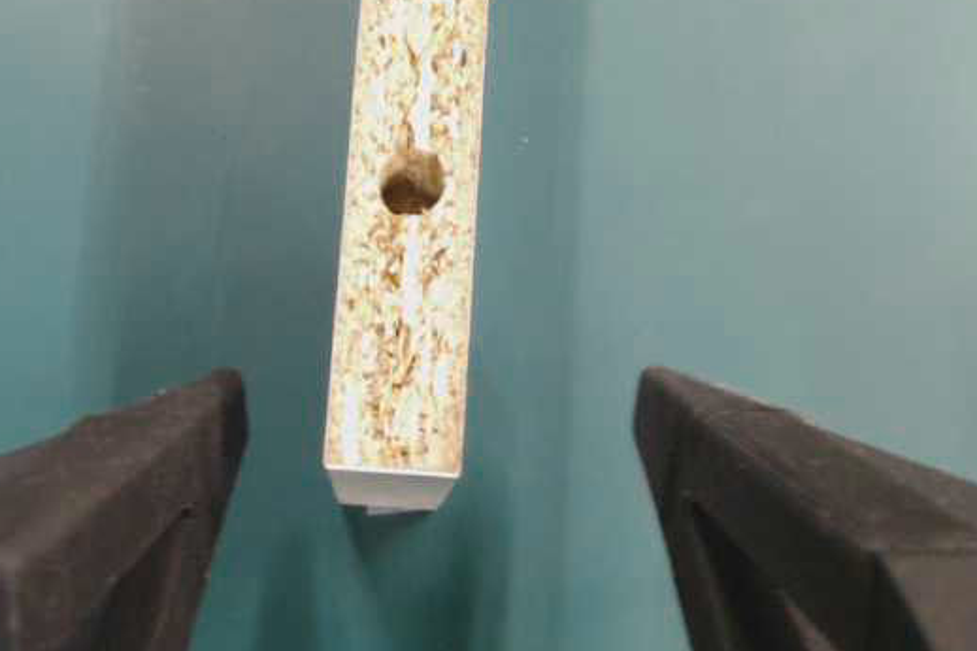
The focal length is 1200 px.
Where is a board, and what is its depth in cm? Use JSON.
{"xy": [413, 291], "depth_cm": 13.5}
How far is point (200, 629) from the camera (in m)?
0.176
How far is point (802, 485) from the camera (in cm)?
10.0
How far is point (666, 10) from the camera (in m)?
0.198
